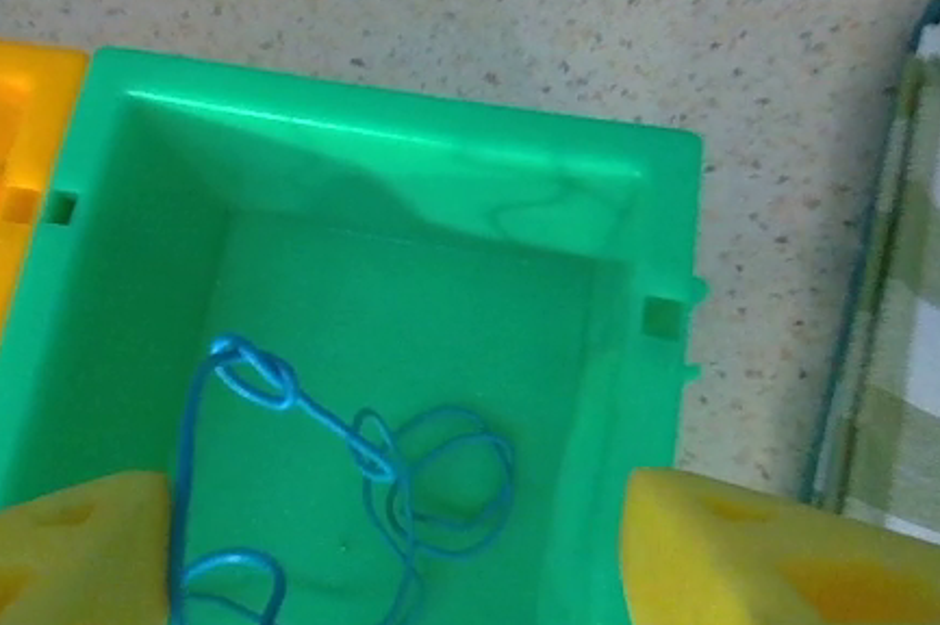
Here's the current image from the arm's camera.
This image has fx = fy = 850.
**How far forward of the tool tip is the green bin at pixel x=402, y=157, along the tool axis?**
~86 millimeters

